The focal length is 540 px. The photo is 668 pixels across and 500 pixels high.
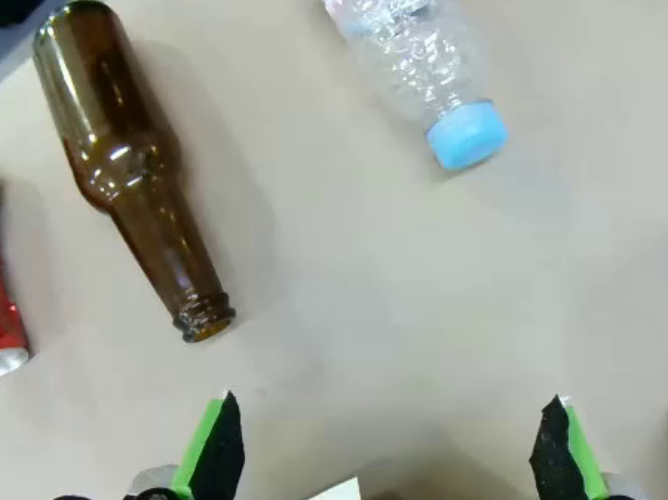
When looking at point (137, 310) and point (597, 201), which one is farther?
point (137, 310)

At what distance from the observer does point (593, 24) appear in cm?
24.3

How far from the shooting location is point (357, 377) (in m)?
0.238

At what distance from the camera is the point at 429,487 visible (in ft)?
0.733

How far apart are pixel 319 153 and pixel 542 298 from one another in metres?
0.125

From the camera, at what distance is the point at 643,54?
236mm

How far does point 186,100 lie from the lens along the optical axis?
0.912 feet

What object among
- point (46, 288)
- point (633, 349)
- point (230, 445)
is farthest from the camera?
point (46, 288)

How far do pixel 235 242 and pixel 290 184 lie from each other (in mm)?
39

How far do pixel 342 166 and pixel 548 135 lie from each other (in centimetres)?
10.0

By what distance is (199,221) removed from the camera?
0.868 ft

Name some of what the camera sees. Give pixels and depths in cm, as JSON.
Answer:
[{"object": "brown bottle", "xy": [132, 168], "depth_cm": 22.8}]

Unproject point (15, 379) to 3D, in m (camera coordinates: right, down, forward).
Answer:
(-0.189, 0.073, 0.274)

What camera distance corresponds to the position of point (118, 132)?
0.230 meters

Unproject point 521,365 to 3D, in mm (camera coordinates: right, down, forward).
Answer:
(83, 51, 225)

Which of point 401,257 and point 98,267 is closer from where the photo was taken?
point 401,257

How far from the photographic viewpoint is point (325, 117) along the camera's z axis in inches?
10.27

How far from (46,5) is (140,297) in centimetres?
174.9
